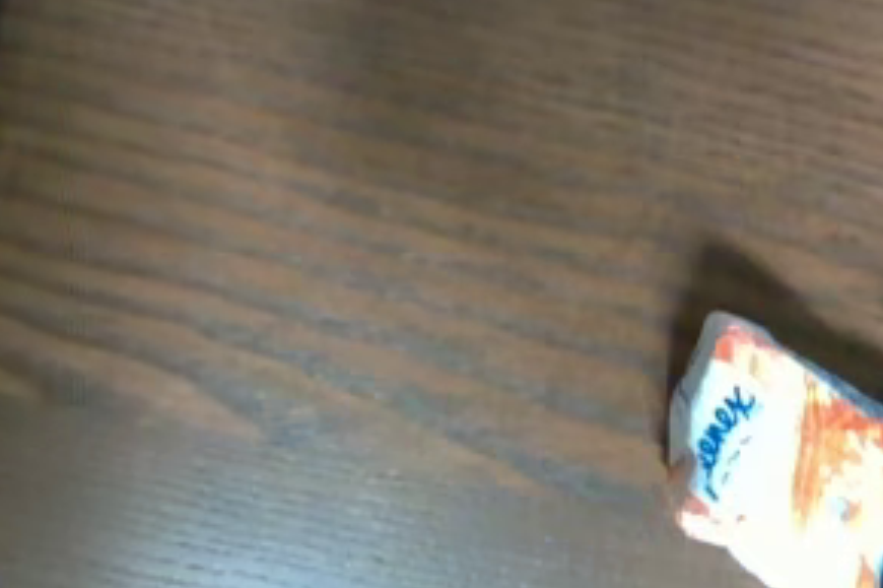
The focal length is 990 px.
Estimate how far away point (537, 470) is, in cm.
25.7
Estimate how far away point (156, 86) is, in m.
0.266
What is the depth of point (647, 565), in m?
0.255
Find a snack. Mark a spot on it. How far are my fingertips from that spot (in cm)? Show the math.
Where the fingertips would meet: pixel (446, 568), depth ≈ 9.5 cm
Snack: pixel (808, 476), depth ≈ 21.8 cm
Forward = object depth - fingertip depth = 21.8 - 9.5 = 12.3 cm
Right of the fingertips ≈ 7.9 cm
Down from the fingertips ≈ 2.3 cm
Distance = √(forward² + right² + down²) = √(12.3² + 7.9² + 2.3²) = 14.8 cm
